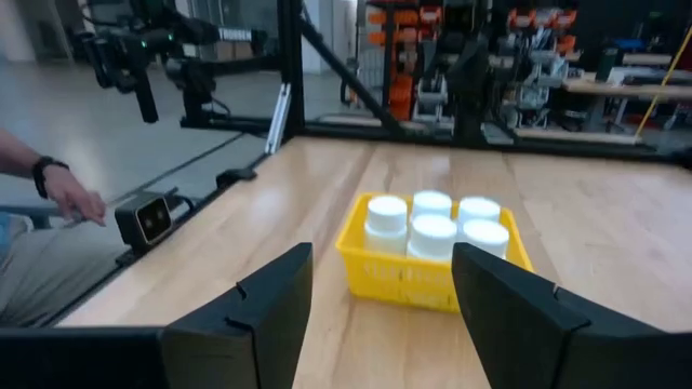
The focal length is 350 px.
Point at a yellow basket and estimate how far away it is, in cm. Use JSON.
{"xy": [395, 279], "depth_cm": 29.3}
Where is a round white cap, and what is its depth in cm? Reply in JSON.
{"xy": [387, 209], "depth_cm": 31.6}
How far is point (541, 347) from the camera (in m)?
0.06
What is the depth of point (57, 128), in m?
3.38
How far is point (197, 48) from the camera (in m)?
0.73
